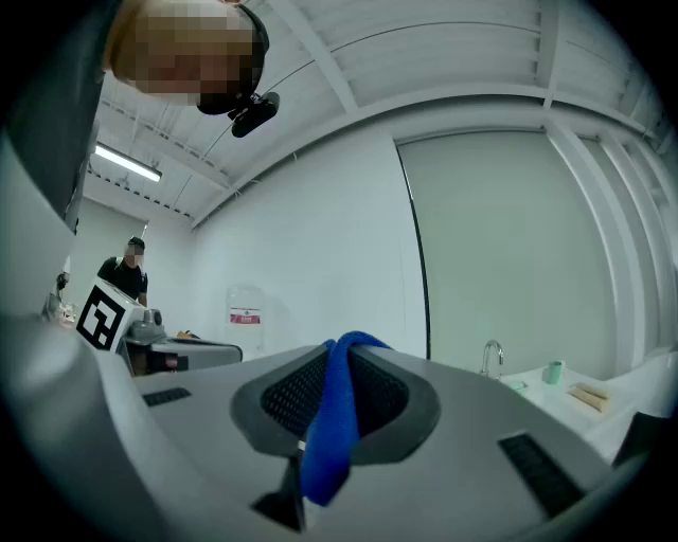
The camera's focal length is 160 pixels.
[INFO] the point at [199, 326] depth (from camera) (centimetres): 185.9
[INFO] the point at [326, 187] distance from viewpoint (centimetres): 118.2
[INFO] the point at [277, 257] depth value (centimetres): 127.2
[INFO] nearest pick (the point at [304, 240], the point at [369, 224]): point at [369, 224]
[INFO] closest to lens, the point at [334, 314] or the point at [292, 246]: point at [334, 314]
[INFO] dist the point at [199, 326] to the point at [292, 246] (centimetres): 213.9
